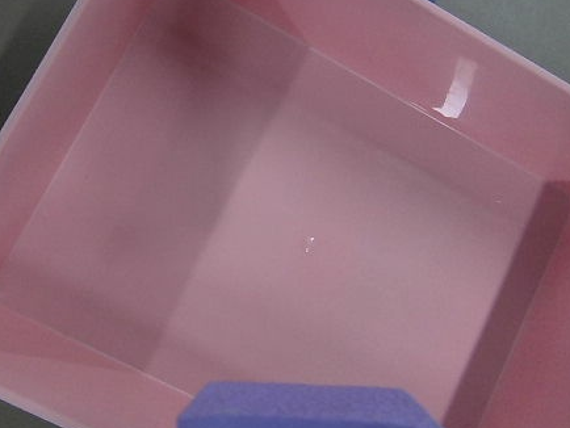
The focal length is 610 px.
The actual distance between point [346, 97] and point [328, 204] is close to 68 mm.
Going straight from point [197, 378] to point [83, 131] covers 160 mm.
From the viewpoint of this photo, point [399, 422] is 121 mm away.
From the viewpoint, point [83, 131] is farther than point [4, 184] by approximately 79 mm.
The z-distance from the camera to point [346, 97] is 383 mm.
